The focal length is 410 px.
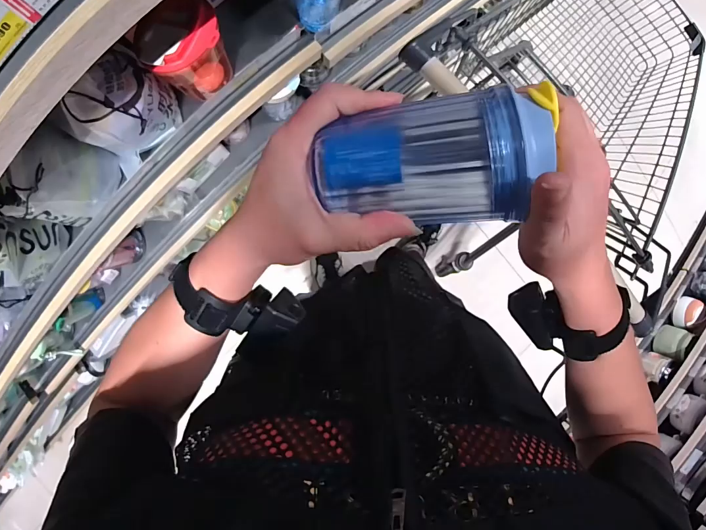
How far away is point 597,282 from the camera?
0.258m

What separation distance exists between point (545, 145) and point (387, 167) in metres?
0.091

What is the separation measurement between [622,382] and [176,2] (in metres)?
0.531

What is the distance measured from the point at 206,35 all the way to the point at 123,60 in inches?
3.29

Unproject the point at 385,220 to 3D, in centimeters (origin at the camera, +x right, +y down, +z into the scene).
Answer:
(1.8, -2.5, 23.0)

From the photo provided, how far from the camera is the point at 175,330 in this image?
0.295 metres

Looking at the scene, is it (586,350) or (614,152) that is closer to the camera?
(586,350)

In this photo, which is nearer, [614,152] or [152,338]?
[152,338]

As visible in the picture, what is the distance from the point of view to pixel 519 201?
0.212 meters

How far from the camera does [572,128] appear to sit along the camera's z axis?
0.708 ft

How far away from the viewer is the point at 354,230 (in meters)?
0.232

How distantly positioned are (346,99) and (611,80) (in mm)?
1101

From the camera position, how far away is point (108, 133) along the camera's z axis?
33.0 cm

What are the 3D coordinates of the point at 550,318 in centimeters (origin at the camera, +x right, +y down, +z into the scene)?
(16.9, 4.9, 31.9)

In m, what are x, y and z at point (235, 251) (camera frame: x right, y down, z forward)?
(-0.079, -0.008, 0.269)

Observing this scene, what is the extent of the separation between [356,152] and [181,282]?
0.549ft

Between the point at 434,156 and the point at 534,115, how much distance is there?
7.0cm

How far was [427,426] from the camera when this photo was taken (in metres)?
0.236

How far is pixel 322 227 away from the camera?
0.236 meters

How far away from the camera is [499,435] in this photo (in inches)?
9.16
